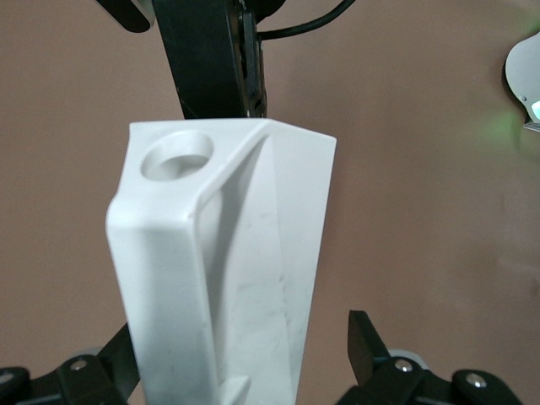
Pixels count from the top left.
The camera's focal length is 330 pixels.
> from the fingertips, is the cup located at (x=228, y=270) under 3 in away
yes
